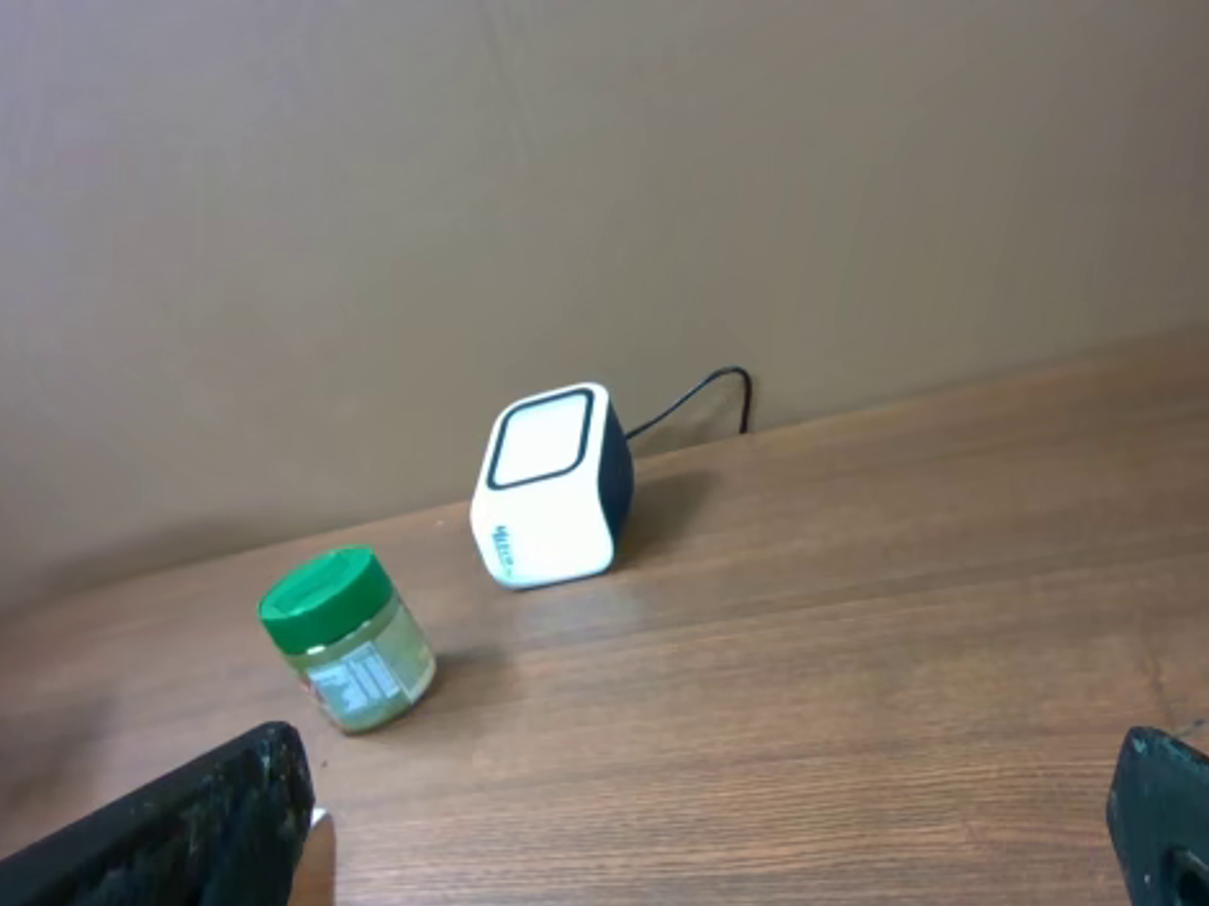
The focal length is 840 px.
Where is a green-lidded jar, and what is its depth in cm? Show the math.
Pixel: (350, 640)
Edges: (303, 566), (399, 711)
Span in the image = √((399 − 303)² + (711 − 566)²) = 174 px
True span ≈ 9.6 cm
Depth = focal length × true span ÷ span in the image = 840 × 9.6 ÷ 174 = 46.3 cm
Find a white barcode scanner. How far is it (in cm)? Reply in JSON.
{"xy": [550, 488], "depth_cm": 51.4}
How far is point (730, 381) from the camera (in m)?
0.64
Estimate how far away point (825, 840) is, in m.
0.30
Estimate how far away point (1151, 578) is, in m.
0.37
